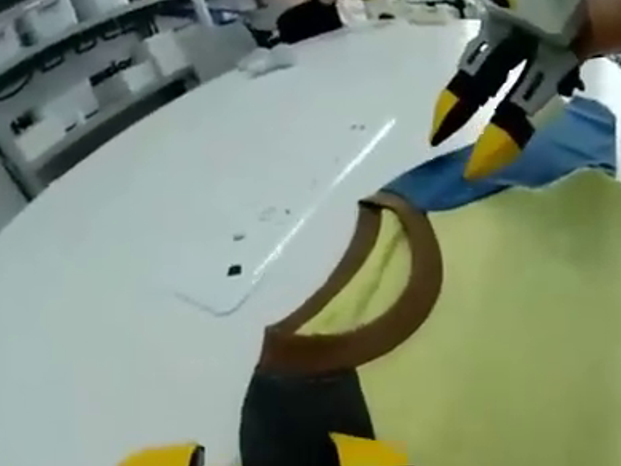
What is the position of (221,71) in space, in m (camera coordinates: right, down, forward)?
(-0.514, -1.036, 1.909)

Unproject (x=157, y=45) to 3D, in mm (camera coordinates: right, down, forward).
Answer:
(-903, -1246, 1773)

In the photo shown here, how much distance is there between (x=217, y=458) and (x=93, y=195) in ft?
1.379

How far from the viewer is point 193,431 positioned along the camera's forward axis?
0.134m

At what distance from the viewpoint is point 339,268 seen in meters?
0.198

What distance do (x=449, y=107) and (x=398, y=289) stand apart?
0.523 feet

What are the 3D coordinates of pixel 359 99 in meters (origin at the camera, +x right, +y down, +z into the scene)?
(0.072, -0.185, 0.443)

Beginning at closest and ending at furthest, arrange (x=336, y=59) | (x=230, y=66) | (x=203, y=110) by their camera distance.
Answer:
(x=203, y=110) → (x=336, y=59) → (x=230, y=66)

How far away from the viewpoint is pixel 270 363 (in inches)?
6.08

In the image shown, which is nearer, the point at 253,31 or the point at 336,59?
the point at 336,59

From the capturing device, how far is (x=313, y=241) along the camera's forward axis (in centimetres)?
22.6

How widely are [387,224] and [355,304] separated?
0.220 feet

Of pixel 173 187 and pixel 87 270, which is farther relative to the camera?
pixel 173 187

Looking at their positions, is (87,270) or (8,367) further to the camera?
(87,270)

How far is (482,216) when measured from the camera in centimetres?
21.0

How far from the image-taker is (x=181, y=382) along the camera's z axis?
15.7cm

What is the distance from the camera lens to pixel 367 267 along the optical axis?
0.192m

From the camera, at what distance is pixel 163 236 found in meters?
0.271

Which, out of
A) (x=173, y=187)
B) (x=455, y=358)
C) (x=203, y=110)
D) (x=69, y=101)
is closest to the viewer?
(x=455, y=358)

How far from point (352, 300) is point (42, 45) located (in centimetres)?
188.1

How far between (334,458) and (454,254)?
0.463 ft

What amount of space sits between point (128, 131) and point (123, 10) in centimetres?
143.7

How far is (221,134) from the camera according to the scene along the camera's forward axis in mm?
442
